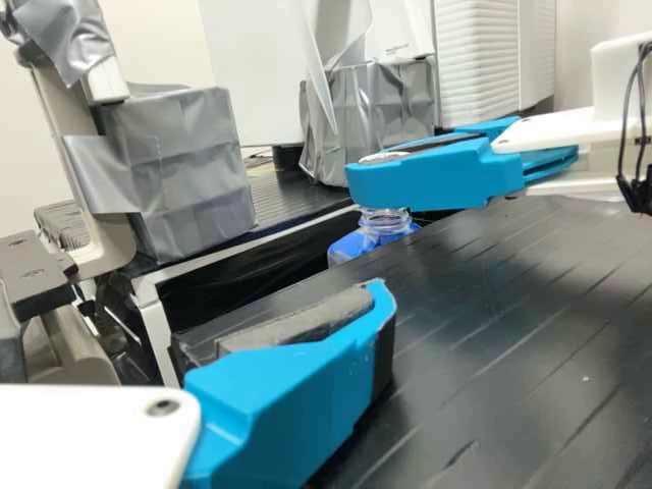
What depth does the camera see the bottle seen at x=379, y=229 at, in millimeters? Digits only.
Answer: 328
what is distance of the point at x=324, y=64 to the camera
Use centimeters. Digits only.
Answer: 53.8
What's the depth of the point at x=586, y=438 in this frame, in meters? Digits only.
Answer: 0.124
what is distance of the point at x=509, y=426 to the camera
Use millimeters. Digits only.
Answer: 132
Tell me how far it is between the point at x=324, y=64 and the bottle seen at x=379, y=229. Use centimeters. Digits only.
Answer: 29.7
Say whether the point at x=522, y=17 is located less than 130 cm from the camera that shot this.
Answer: Yes.
